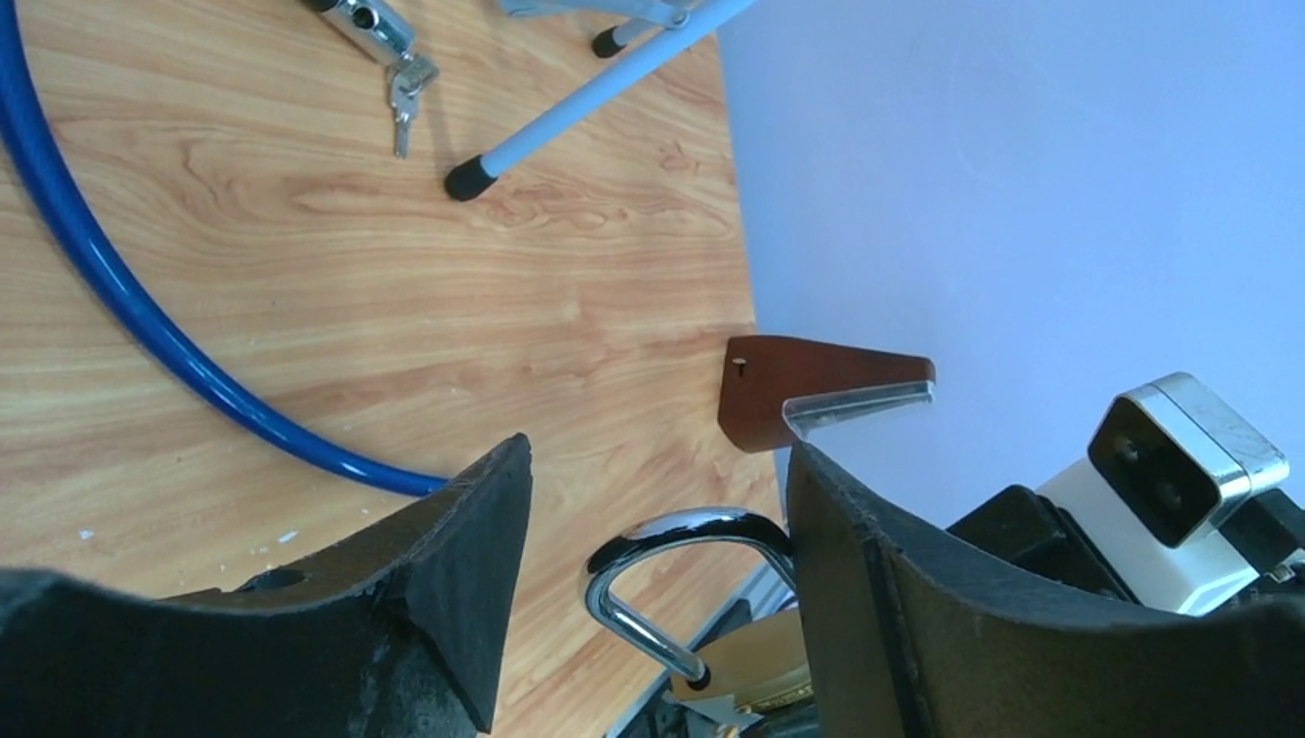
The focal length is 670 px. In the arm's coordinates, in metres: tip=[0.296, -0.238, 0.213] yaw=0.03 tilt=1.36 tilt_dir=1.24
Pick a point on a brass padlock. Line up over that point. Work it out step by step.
Brass padlock: pixel (745, 677)
Going straight down, the gripper lands at: (193, 487)
Offset right in the picture ≈ 0.055 m
Offset up in the picture ≈ -0.055 m
Picture right, in the arm's axes = (cos(yaw), sin(yaw)) = (cos(0.03), sin(0.03)) = (1.000, 0.030)
Picture up, in the arm's axes = (-sin(yaw), cos(yaw)) = (-0.030, 1.000)
Move = offset right · picture right + offset up · picture up = 0.055 · (1.000, 0.030) + (-0.055) · (-0.030, 1.000) = (0.057, -0.053) m
Target = tip + move = (0.296, -0.238) + (0.057, -0.053) = (0.353, -0.291) m
Distance to move = √(0.057² + (-0.053)²) = 0.078 m
Lined up before the move (within 0.02 m)? 0.078 ≥ 0.02, so no
